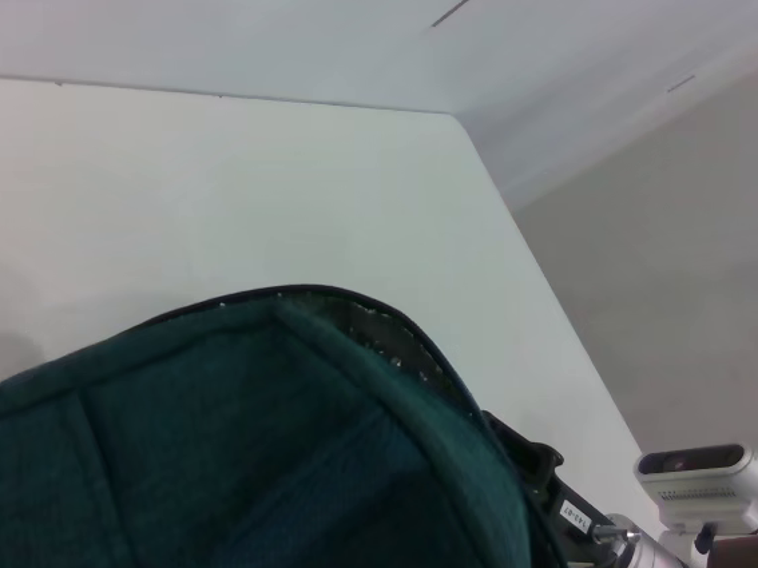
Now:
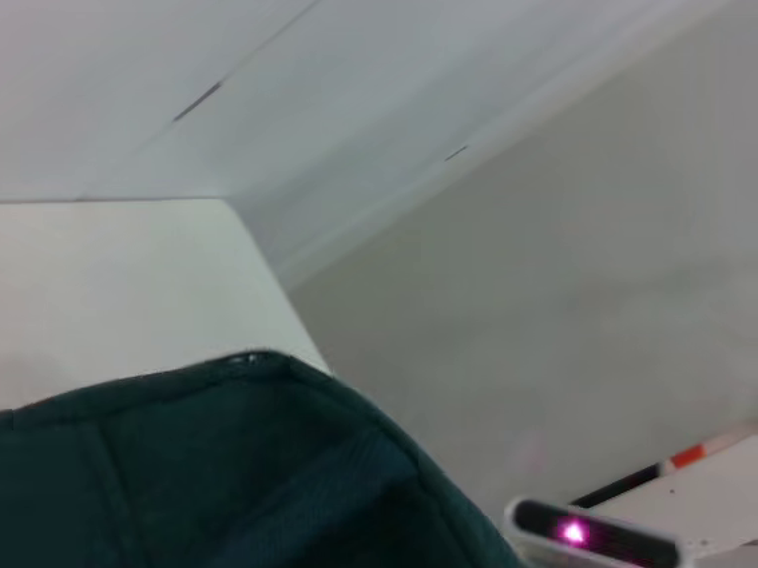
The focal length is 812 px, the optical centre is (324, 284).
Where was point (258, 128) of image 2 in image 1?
[500, 40]
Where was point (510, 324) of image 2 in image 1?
[722, 271]
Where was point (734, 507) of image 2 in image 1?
out of view
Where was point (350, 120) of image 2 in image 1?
[586, 37]
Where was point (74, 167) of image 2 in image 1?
[340, 70]
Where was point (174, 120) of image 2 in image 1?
[431, 26]
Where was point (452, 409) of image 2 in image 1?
[650, 356]
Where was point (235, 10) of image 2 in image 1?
out of view
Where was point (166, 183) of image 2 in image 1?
[408, 94]
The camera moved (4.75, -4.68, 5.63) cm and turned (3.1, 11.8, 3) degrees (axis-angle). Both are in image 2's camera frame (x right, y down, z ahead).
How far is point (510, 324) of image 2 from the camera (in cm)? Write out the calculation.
In image 1: (722, 271)
Lens distortion: small
With the camera's turn undone = (722, 271) rotated by (-3.1, -11.8, -3) degrees = (531, 299)
Disparity in y = 299 − 324 = -25 px
Pixels from centre = 299 − 284 = 15 px
Depth = (focal length × move down − pixels from centre × move ahead) / disparity = (812 × (-4.68) − 15 × 5.63) / (-25) = (-3800.16 − 84.45) / (-25) = -3884.61 / (-25) = 155.4 cm
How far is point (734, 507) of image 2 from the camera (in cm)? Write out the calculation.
In image 1: out of view, so can't triangulate
Depth ≈ 144.7 cm
